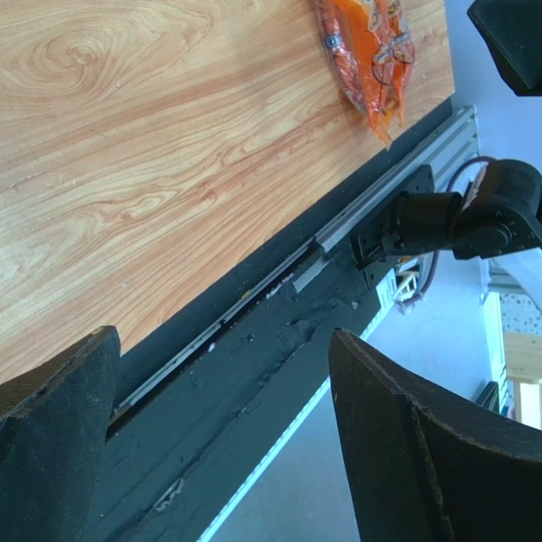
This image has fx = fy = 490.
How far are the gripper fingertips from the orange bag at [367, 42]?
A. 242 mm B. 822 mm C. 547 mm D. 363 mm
D
